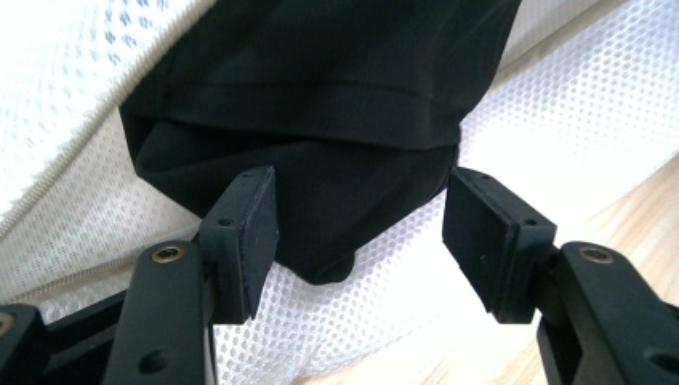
**Question:** Give the range difference of the point at (441,257) relative to the point at (510,198). No need to be exact.
**Answer:** I'd say 3in.

**Question:** Ranking the point at (404,50) and the point at (252,340) by distance from the camera, which comes out farther?
**Answer:** I think the point at (252,340).

**Question:** Give the depth of the point at (136,320) relative to the camera. No need to be exact.
**Answer:** 2in.

**Question:** what depth is the point at (601,40) at
No need to be exact.
**Answer:** The depth is 7in.

**Question:** What's the depth to the point at (457,356)? No need to be exact.
**Answer:** About 6in.

